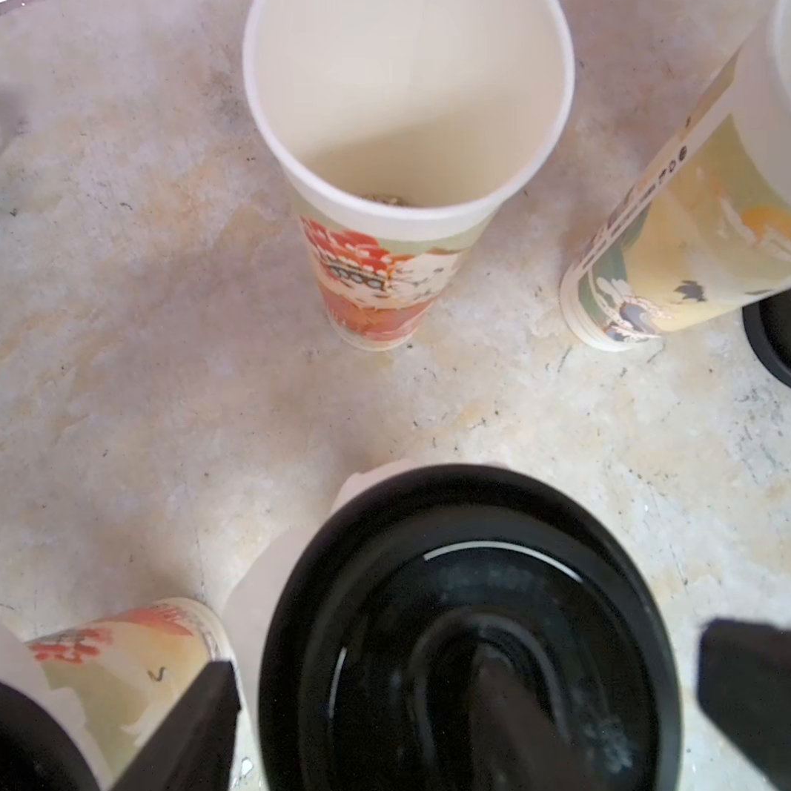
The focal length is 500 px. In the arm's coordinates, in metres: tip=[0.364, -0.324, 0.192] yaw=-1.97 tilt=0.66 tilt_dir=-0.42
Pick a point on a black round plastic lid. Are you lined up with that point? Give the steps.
Black round plastic lid: pixel (457, 559)
Spot straight below the gripper: (349, 687)
Error right in the image ≈ 0.021 m
Error up in the image ≈ 0.022 m
Image right, in the arm's axes = (cos(yaw), sin(yaw)) = (cos(-1.97), sin(-1.97)) = (-0.389, -0.921)
Image up, in the arm's axes = (-sin(yaw), cos(yaw)) = (0.921, -0.389)
Move = error right * image right + error up * image up = 0.021 * (-0.389, -0.921) + 0.022 * (0.921, -0.389) = (0.012, -0.028) m
Goal = tip + move = (0.364, -0.324) + (0.012, -0.028) = (0.376, -0.352) m
Length of the move = sqrt(0.012^2 + (-0.028)^2) = 0.030 m
Lined up (within 0.02 m)? 0.030 >= 0.02, so no
